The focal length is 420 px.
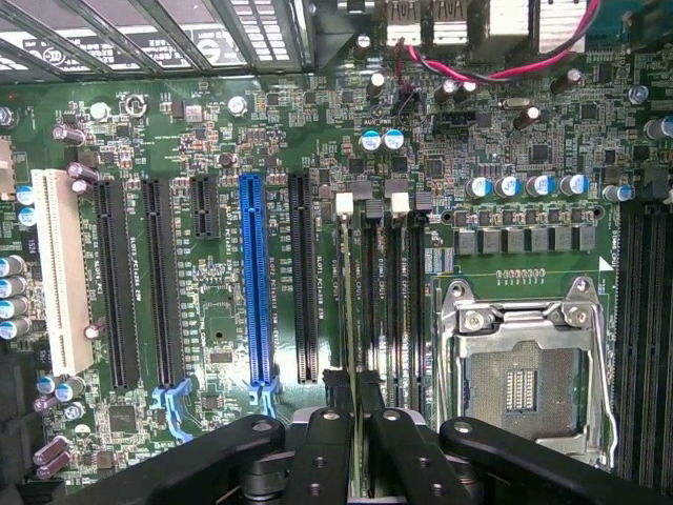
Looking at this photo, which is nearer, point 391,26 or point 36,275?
point 391,26

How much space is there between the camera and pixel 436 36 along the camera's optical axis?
0.159 m

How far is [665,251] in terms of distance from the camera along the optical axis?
181 mm

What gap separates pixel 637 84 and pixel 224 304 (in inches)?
8.00

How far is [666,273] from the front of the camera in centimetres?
18.2

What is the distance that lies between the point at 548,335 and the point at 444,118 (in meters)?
0.104

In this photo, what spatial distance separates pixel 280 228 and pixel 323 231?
19 millimetres

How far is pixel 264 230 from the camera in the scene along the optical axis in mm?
178

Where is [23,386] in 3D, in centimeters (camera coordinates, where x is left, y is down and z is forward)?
(13.5, 5.6, 17.7)

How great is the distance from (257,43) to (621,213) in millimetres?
168

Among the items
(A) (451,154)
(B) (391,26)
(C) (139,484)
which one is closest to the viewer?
(C) (139,484)

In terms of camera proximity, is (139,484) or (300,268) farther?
(300,268)

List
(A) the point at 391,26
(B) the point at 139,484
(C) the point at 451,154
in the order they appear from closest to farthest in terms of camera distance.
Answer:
(B) the point at 139,484 < (A) the point at 391,26 < (C) the point at 451,154

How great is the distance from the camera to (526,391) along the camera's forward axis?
0.613ft

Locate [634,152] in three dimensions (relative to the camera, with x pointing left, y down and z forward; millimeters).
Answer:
(-131, -46, 179)

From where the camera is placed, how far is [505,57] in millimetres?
167

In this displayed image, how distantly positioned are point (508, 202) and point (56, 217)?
19.0 centimetres

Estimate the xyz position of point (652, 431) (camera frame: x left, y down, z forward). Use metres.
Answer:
(-0.146, 0.081, 0.189)

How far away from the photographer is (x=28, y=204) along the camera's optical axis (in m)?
0.174

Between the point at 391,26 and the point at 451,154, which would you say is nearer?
the point at 391,26

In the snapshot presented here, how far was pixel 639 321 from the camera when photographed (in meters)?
0.185

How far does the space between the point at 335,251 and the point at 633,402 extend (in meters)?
0.153

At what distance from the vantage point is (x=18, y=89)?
0.175 m
